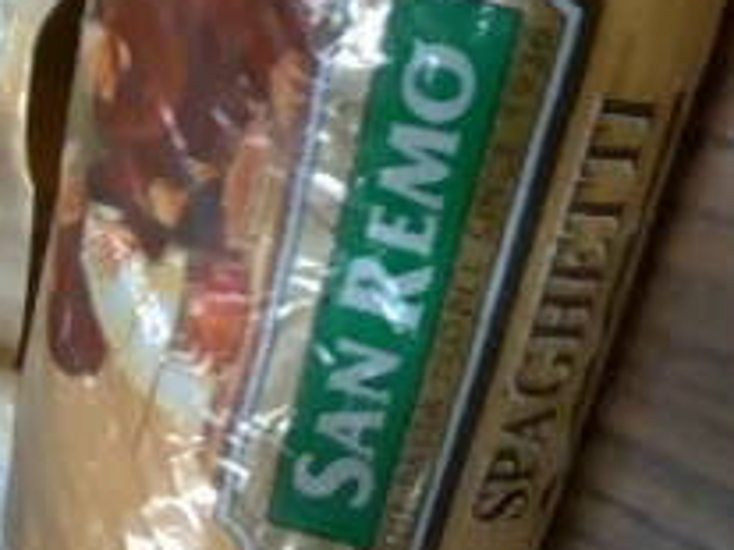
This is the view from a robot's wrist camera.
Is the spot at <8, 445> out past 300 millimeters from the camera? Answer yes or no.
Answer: no
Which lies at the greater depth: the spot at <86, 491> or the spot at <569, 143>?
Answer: the spot at <86, 491>
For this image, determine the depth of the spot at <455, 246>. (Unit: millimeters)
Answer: around 124 millimeters
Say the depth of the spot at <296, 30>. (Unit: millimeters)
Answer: around 119 millimeters
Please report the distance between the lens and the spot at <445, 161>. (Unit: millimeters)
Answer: around 119 millimeters
